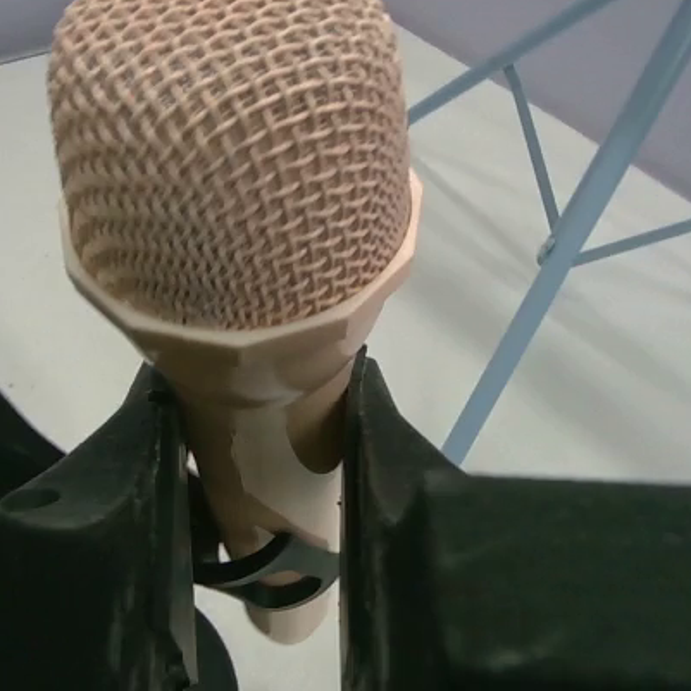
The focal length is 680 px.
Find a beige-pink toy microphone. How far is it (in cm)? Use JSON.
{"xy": [228, 114], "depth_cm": 7.6}
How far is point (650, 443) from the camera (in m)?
0.429
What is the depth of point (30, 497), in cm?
7.5
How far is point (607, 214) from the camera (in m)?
0.596
